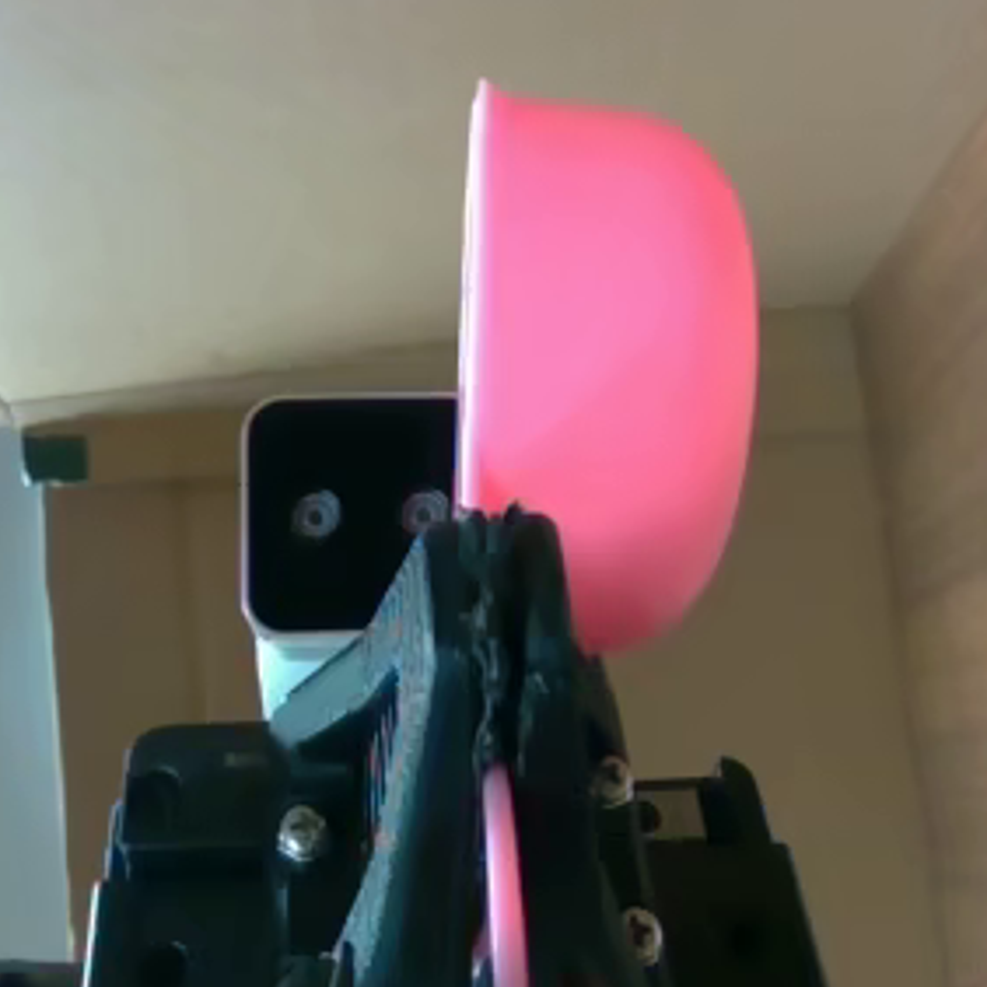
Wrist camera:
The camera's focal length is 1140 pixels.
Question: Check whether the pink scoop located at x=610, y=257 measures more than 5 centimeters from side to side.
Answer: No

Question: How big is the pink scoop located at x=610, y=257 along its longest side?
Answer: 6.2 centimeters

